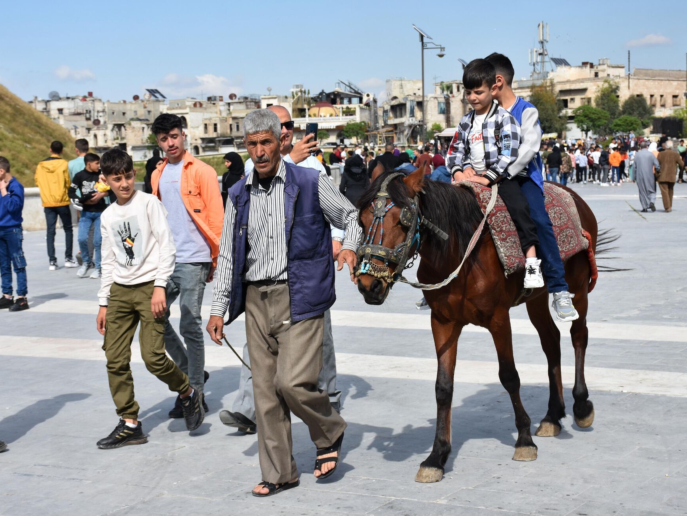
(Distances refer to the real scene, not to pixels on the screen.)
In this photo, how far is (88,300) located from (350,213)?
25.6 ft

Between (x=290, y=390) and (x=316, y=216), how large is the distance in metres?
1.01

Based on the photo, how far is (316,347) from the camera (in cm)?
452

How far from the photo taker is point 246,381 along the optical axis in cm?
555

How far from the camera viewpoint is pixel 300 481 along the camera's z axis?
4.71 meters

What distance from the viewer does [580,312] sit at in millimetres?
5975

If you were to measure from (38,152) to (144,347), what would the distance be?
2867 cm

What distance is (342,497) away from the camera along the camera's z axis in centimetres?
440

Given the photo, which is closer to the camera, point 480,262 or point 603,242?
point 480,262

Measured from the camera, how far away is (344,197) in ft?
15.1

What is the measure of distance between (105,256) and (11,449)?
146 cm

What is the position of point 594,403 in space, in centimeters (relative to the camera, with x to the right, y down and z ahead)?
(187, 108, 591)

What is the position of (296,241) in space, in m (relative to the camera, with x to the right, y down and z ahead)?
(-0.27, -0.09, 4.57)

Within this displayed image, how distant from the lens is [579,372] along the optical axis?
5.61m

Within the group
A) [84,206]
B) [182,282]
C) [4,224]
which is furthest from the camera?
[84,206]

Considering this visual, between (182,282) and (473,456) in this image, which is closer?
(473,456)

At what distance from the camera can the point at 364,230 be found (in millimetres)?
4327

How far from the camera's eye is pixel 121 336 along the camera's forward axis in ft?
18.3

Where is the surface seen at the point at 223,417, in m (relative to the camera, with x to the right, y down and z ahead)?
(-0.82, 1.09, 5.45)

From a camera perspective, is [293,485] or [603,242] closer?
[293,485]

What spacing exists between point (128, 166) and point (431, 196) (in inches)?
89.9

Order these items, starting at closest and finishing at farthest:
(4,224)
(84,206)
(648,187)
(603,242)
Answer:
1. (603,242)
2. (4,224)
3. (84,206)
4. (648,187)

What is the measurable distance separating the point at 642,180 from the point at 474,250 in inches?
715
